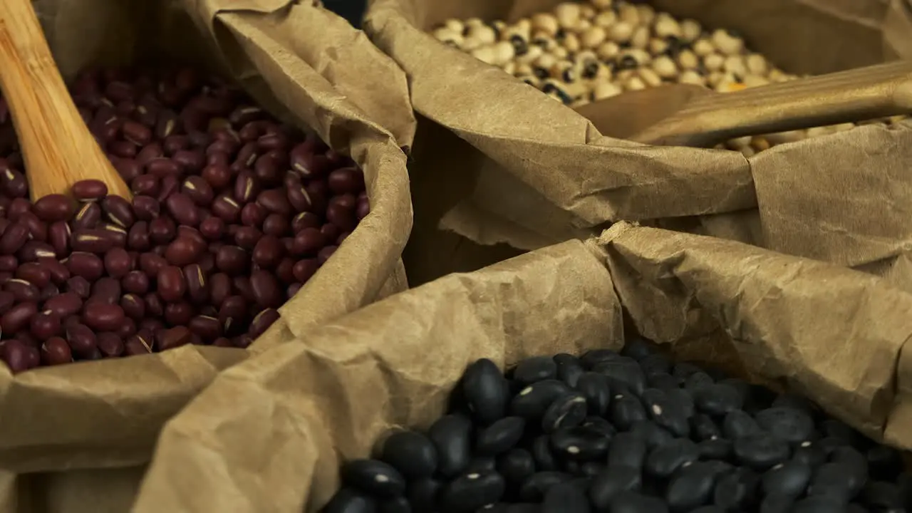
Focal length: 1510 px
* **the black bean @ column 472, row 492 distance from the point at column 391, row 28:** 13.0 cm.
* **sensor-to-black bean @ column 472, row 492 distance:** 25.5 cm.
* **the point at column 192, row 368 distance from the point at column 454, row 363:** 4.7 cm.
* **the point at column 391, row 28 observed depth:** 34.4 cm.
